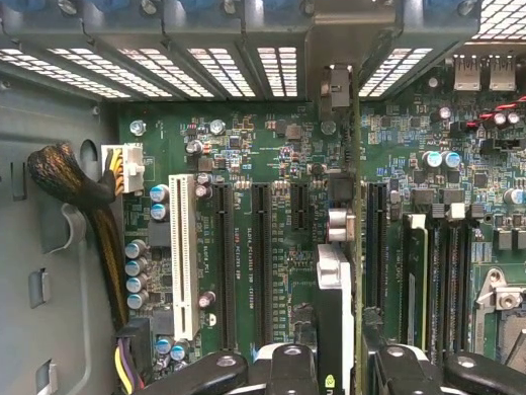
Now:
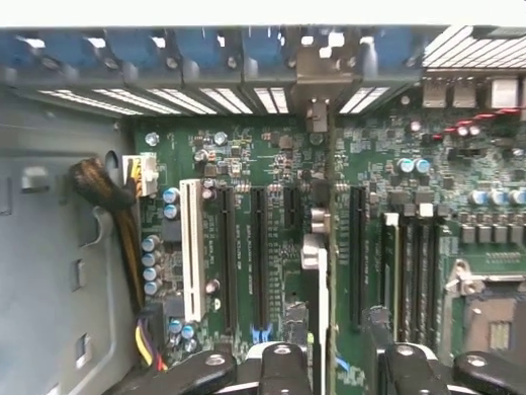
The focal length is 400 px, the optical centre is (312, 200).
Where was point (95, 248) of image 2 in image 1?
[66, 255]
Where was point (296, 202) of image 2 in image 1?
[305, 201]
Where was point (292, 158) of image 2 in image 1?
[301, 150]
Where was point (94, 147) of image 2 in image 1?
[67, 134]
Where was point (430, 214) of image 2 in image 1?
[462, 215]
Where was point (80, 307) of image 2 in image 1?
[43, 326]
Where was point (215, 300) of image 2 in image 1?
[210, 315]
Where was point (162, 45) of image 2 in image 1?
out of view
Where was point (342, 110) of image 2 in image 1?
[362, 91]
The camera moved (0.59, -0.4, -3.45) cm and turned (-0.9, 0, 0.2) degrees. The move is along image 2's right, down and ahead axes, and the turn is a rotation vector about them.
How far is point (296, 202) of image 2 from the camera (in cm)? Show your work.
Match in image 1: (305, 201)
Lens distortion: small
Corrected for the turn = (305, 201) rotated by (0.9, 0, -0.2) degrees = (305, 195)
Parallax in x = 305 - 296 = 9 px, too small to triangulate
Estimated depth: about 24.3 cm
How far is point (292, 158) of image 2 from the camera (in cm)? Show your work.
Match in image 1: (301, 150)
Lens distortion: small
Corrected for the turn = (301, 150) rotated by (0.9, 0, -0.2) degrees = (301, 144)
Parallax in y = 144 - 158 = -14 px
Pixels from centre = 144 - 200 = -56 px
Depth = (focal length * move down - pixels from centre * move ahead) / parallax = (400 * (-0.4) - (-56) * (-3.45)) / (-14) = (-160 - 193.2) / (-14) = -353.2 / (-14) = 25.2 cm
